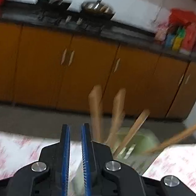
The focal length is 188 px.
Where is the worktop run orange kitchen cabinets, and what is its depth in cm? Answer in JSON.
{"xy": [45, 55], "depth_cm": 140.0}
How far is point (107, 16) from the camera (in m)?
1.54
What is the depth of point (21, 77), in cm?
145.8
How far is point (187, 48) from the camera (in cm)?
175.1
